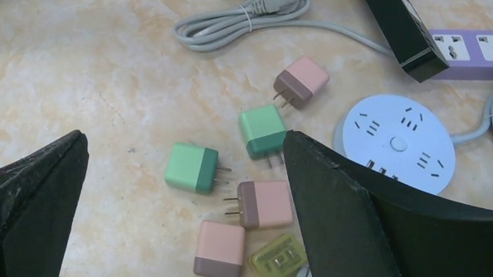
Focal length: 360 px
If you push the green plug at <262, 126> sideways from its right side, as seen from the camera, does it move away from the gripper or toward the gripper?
toward the gripper
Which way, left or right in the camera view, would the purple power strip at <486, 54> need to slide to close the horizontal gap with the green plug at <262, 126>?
left
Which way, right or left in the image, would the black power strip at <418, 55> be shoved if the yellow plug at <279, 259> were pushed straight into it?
right
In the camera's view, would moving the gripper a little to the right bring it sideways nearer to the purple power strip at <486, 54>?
yes
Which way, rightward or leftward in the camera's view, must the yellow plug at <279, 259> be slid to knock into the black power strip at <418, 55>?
rightward
